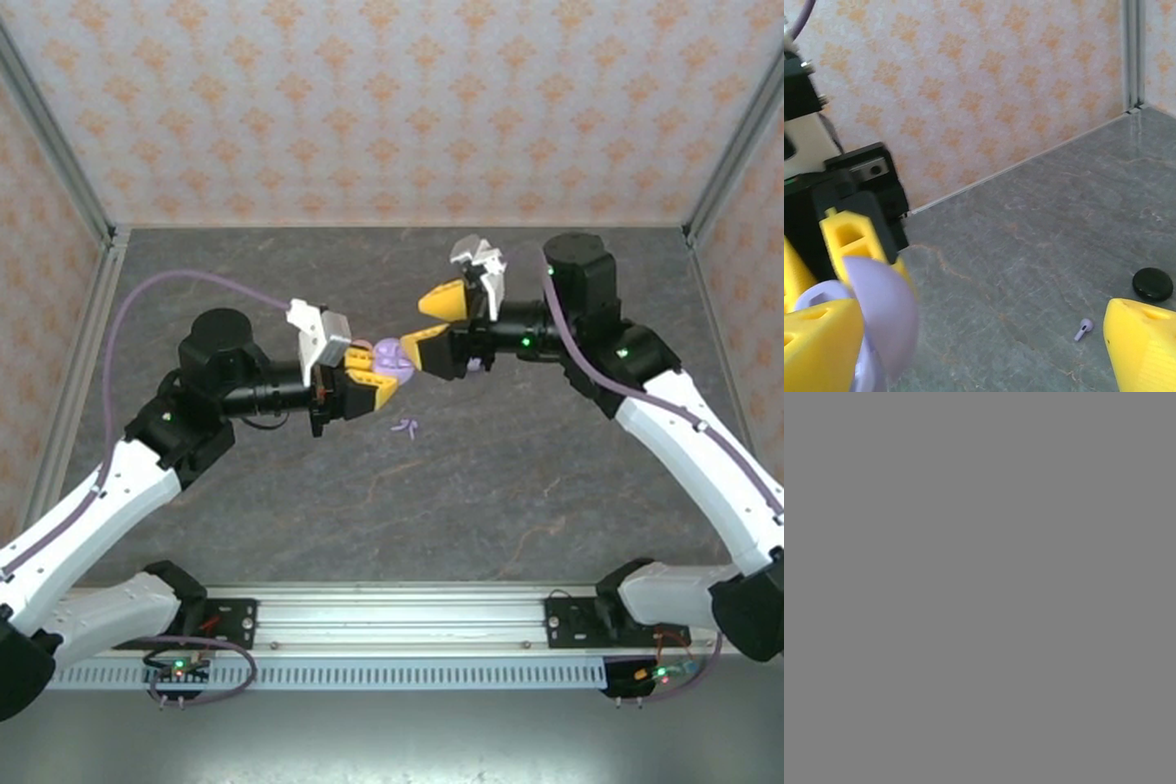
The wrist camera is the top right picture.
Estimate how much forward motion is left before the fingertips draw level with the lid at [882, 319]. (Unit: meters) approximately 0.009 meters
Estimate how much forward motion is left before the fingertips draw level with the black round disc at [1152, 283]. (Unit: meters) approximately 0.260 meters
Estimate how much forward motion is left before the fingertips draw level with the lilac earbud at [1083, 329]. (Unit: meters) approximately 0.230 meters
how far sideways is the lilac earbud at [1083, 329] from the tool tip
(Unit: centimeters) 13.3 centimeters to the right
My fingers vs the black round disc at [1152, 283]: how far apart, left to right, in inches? 8.9 inches to the right
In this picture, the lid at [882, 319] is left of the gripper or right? left
